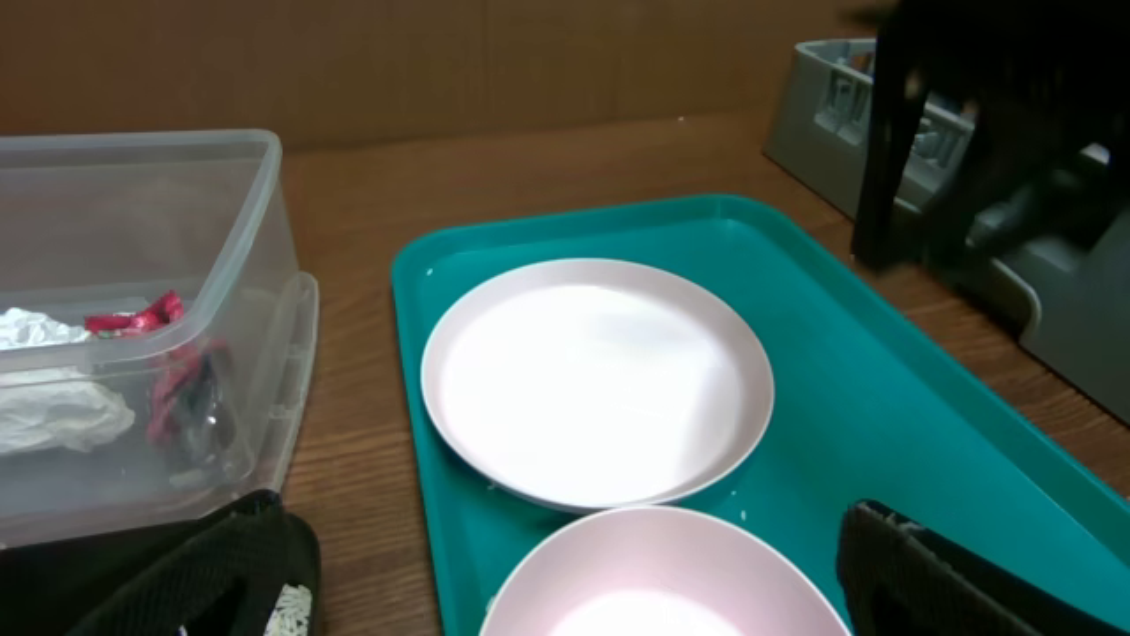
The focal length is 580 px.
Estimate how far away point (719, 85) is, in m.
0.652
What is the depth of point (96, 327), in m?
0.296
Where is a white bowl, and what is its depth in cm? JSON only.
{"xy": [648, 571], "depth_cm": 21.4}
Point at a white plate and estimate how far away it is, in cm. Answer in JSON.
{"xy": [597, 382], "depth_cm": 31.9}
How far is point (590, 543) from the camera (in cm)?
20.6
